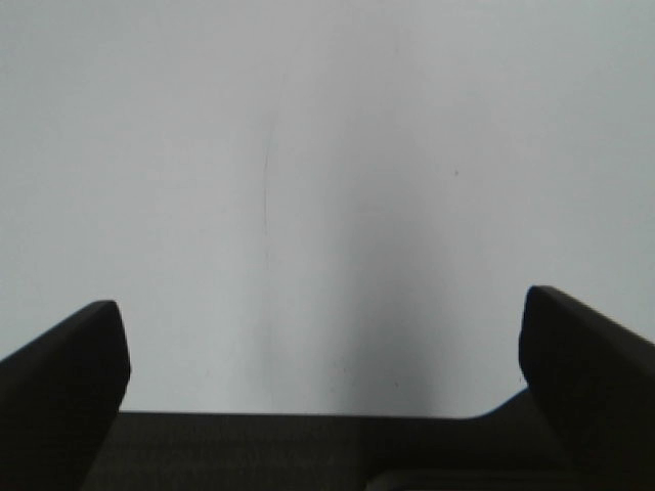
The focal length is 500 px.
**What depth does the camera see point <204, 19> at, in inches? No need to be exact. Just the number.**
15

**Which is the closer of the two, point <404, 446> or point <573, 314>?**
point <573, 314>

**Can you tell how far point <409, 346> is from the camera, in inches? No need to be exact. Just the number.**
13

